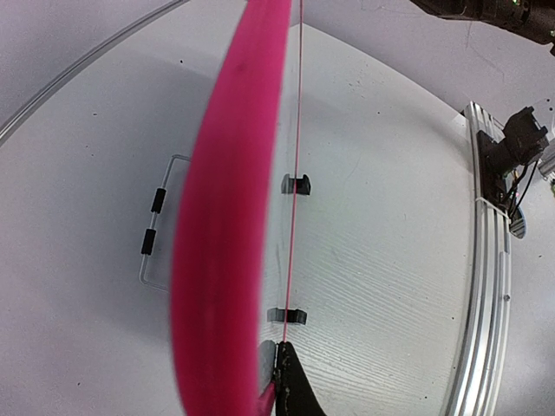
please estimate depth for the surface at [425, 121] Approximately 514 millimetres.
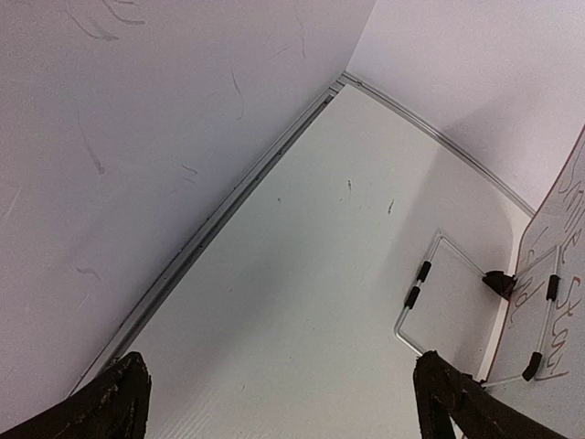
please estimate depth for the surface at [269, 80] Approximately 294 millimetres.
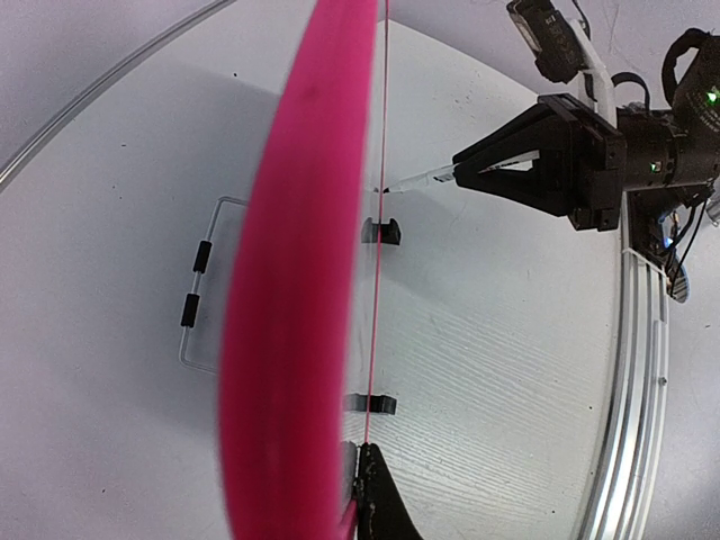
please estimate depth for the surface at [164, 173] Approximately 348 millimetres.
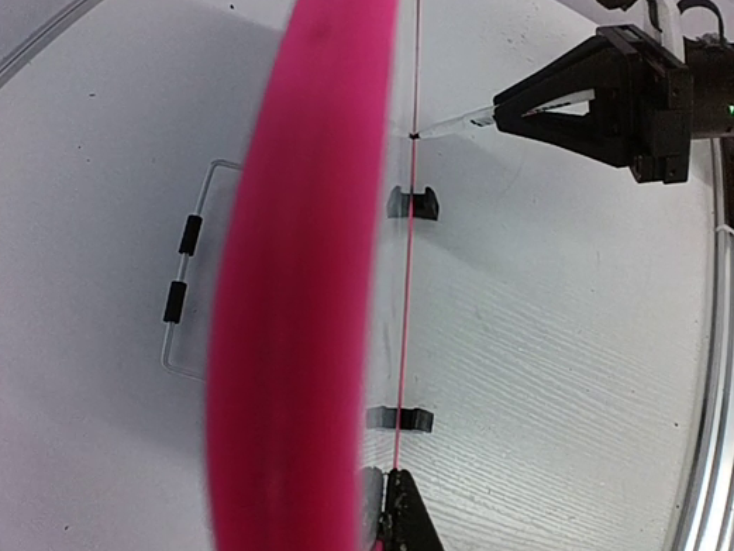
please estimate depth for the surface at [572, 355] Approximately 338 millimetres.
